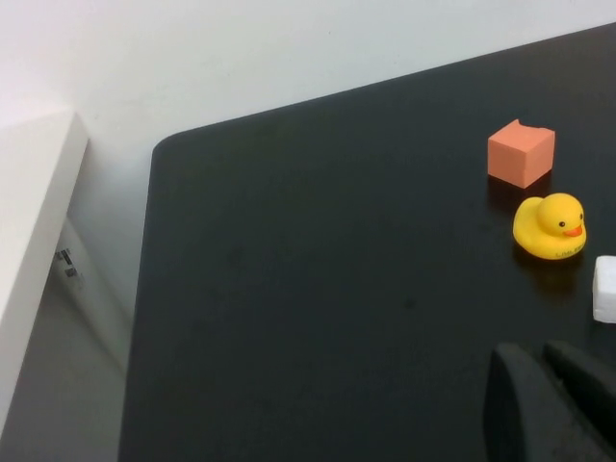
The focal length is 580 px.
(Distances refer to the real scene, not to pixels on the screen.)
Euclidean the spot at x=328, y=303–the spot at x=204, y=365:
0.103 m
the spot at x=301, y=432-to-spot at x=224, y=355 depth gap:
0.062 m
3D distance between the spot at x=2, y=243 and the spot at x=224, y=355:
0.237 m
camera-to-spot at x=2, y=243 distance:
0.514 m
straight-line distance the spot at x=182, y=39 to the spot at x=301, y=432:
0.495 m
